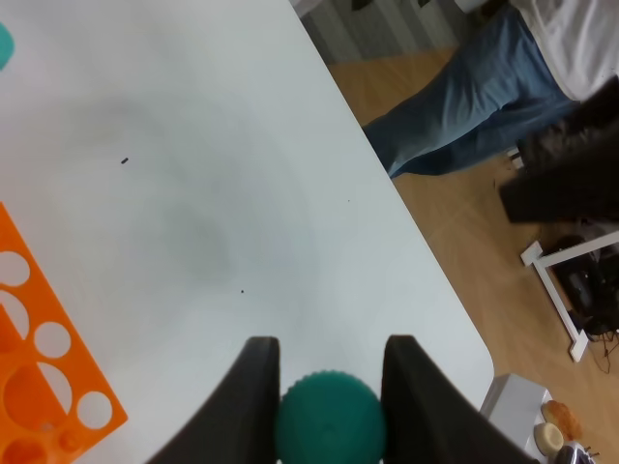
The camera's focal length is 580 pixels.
> At what distance from the camera does pixel (292, 228) appear? Give it in cm. A rough figure will do. Answer in a sentence.
It's roughly 46 centimeters from the lens.
> Pixel (574, 361) is further than pixel (256, 107) by how much? Give it in cm. A rough figure will do. Answer in a sentence.
Pixel (574, 361) is 248 centimeters farther back.
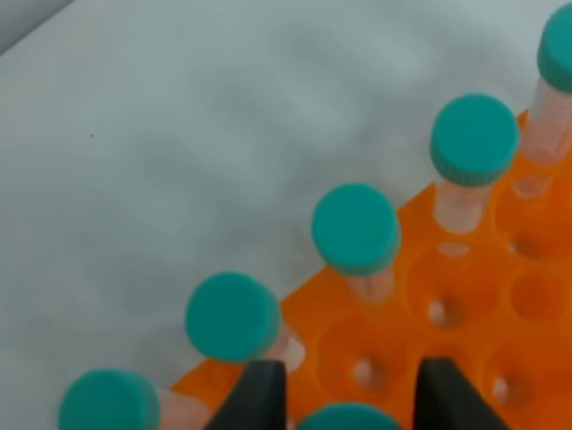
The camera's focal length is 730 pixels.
> At what distance from the camera does pixel (409, 91) appear? Give it in cm. A rough figure will do. Answer in a sentence.
It's roughly 30 centimeters from the lens.
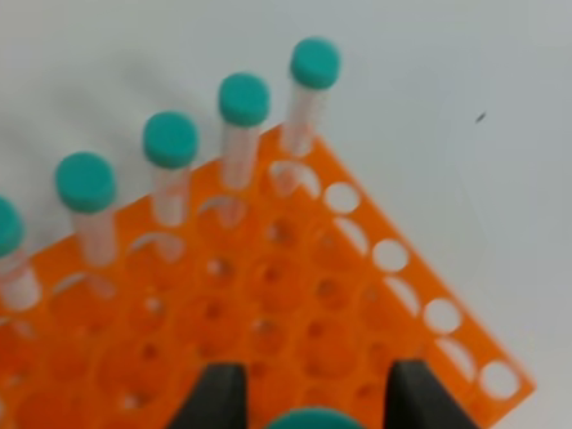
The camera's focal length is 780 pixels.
> At what distance from the camera does pixel (196, 52) appear? Give it in cm. A rough figure will do. Answer in a sentence.
It's roughly 46 centimeters from the lens.
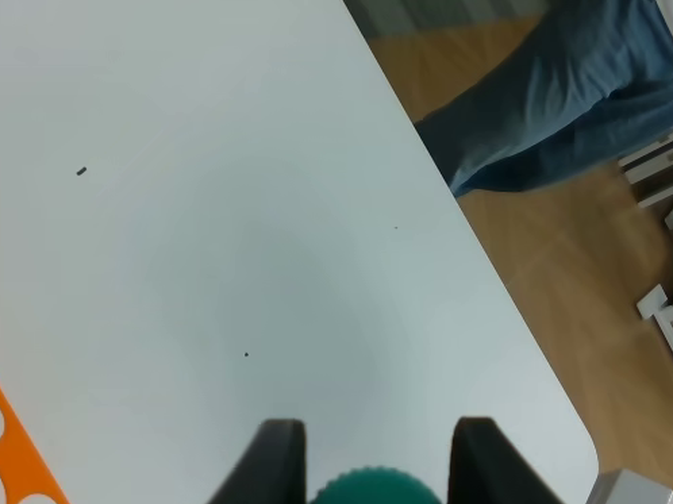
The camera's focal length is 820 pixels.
> At what distance from the camera does pixel (638, 396) appear? Give it in cm. A rough figure will do. Answer in a sentence.
It's roughly 265 centimeters from the lens.
